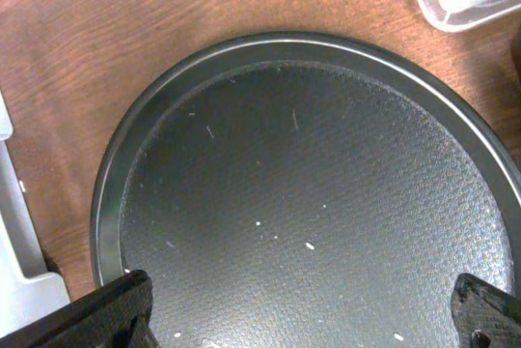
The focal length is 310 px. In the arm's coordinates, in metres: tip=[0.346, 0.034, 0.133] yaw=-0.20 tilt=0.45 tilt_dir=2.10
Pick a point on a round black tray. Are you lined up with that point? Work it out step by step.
Round black tray: pixel (313, 193)
Where the gripper would land: (359, 205)
Offset right in the image ≈ -0.035 m
Offset up in the image ≈ 0.006 m
Image right, in the arm's axes = (cos(yaw), sin(yaw)) = (cos(-0.20), sin(-0.20)) = (0.980, -0.199)
Image up, in the arm's axes = (-sin(yaw), cos(yaw)) = (0.199, 0.980)
Move = offset right × image right + offset up × image up = -0.035 × (0.980, -0.199) + 0.006 × (0.199, 0.980) = (-0.033, 0.013) m
New position = tip + move = (0.346, 0.034) + (-0.033, 0.013) = (0.313, 0.047) m
Distance to move = √((-0.033)² + 0.013²) = 0.035 m
Lined up (within 0.02 m)? 0.035 ≥ 0.02, so no
